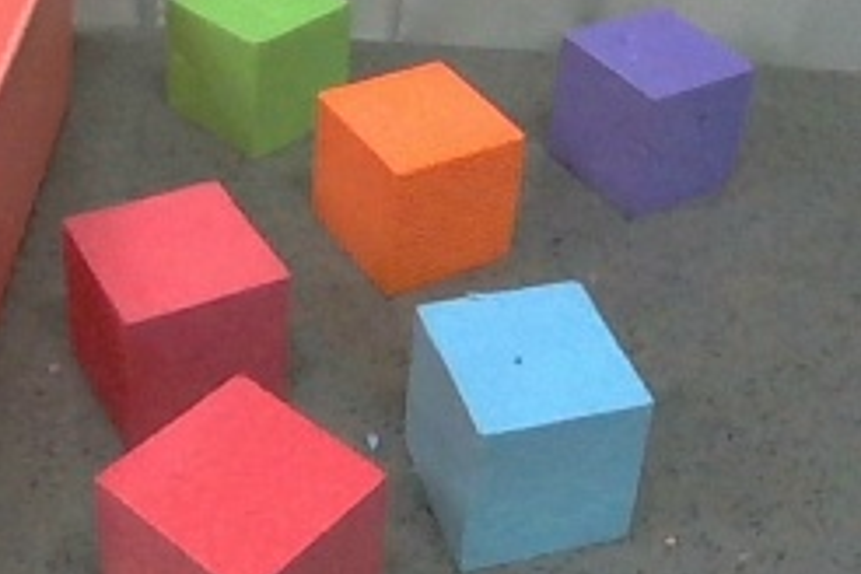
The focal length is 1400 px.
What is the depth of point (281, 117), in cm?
62.8
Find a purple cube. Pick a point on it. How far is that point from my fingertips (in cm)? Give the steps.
Where the fingertips would meet: at (468, 414), depth ≈ 10.2 cm
Purple cube: at (652, 96), depth ≈ 57.4 cm
Forward = object depth - fingertip depth = 57.4 - 10.2 = 47.2 cm
Right of the fingertips ≈ 12.3 cm
Down from the fingertips ≈ -4.5 cm
Total distance = √(forward² + right² + down²) = √(47.2² + 12.3² + (-4.5)²) = 49.0 cm
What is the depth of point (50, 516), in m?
0.451
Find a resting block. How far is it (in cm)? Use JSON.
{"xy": [418, 159], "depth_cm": 52.6}
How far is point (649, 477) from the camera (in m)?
0.478
